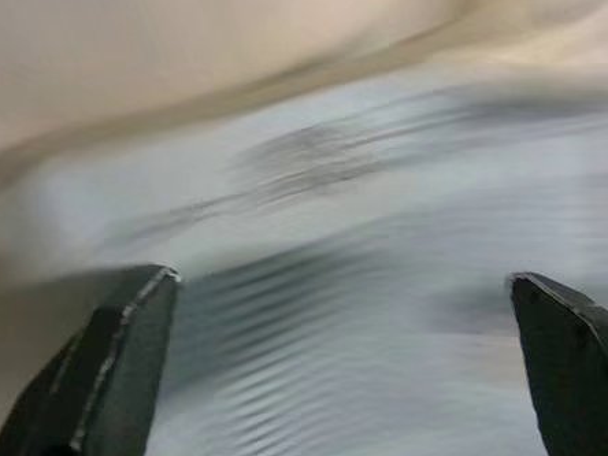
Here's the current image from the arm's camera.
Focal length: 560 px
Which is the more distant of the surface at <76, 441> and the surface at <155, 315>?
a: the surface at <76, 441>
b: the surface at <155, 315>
b: the surface at <155, 315>
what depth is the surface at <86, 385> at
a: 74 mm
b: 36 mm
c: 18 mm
a: 74 mm
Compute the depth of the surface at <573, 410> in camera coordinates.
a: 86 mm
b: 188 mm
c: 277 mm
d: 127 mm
a: 86 mm
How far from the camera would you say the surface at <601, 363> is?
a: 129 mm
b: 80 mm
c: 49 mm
b: 80 mm
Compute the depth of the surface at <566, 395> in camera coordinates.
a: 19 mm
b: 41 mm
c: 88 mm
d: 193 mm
c: 88 mm
